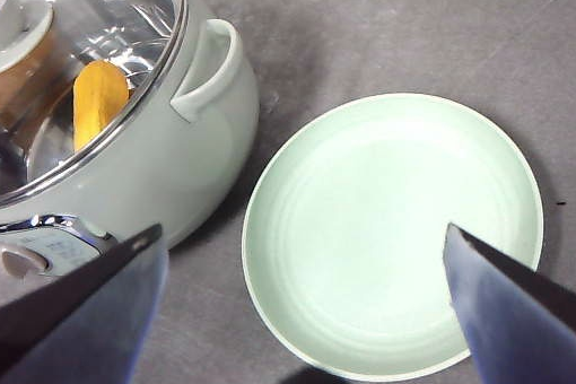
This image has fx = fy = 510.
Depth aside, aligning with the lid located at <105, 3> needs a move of 16.8 cm to the left and 2.3 cm up.
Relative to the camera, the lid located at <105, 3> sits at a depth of 43.0 cm.
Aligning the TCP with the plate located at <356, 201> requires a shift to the right.
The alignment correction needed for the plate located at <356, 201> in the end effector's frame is 3.8 cm to the right and 10.6 cm down.
